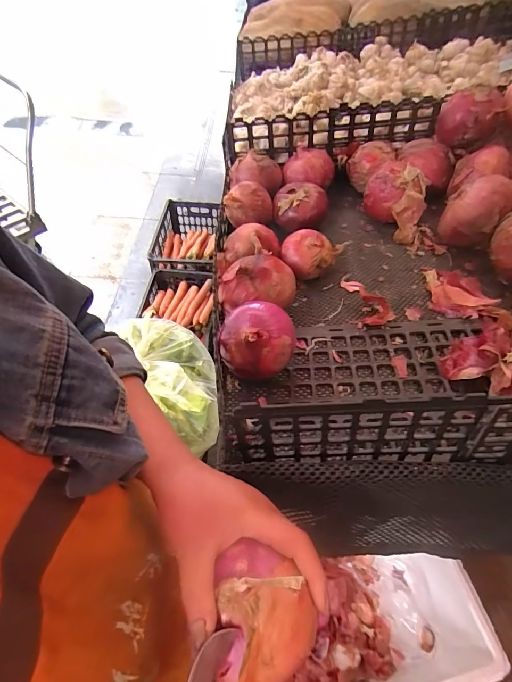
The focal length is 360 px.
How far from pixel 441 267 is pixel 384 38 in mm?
951

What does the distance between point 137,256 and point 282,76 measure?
5.017ft

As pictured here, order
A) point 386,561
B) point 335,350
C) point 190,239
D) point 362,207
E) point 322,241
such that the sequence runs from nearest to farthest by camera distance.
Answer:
1. point 335,350
2. point 322,241
3. point 362,207
4. point 386,561
5. point 190,239

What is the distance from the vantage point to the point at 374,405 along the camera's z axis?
0.962ft

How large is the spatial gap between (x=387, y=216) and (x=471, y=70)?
0.639m

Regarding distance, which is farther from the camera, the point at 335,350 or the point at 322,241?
the point at 322,241

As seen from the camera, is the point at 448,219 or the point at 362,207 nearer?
the point at 448,219

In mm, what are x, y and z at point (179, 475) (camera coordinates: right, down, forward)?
(-59, 103, 277)

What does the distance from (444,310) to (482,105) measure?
377mm

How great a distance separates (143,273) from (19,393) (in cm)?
208.8

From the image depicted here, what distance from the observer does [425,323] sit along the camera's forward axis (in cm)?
49.1

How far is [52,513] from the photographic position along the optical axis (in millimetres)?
217

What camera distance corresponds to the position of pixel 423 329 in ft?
1.589

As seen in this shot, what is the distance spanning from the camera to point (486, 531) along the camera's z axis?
1.333ft

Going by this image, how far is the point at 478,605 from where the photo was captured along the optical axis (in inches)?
32.52

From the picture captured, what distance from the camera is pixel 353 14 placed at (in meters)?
1.273

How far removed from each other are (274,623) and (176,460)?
12.6 cm

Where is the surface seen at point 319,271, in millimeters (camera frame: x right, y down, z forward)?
(97, -106, 552)

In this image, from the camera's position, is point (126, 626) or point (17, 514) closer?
point (17, 514)

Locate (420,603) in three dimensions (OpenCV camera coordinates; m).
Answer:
(0.412, 0.658, 0.911)

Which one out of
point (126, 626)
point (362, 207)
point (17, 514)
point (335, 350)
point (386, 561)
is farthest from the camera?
point (386, 561)

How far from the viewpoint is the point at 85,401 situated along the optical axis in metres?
0.208

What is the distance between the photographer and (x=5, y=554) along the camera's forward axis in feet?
0.619
